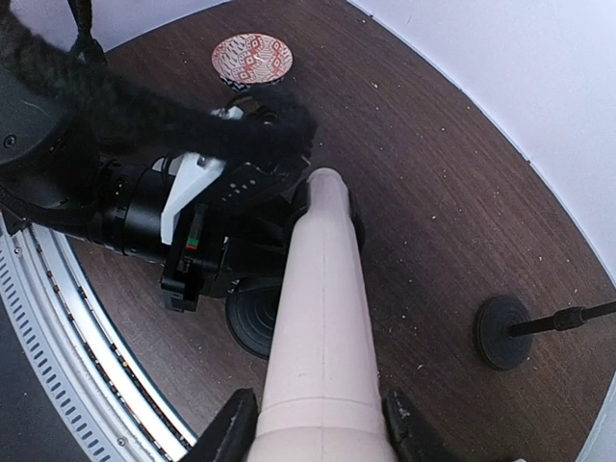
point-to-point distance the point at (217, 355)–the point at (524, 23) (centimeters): 69
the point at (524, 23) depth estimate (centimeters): 41
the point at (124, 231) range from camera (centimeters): 17
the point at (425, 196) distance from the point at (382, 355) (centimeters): 23
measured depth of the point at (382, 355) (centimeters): 36
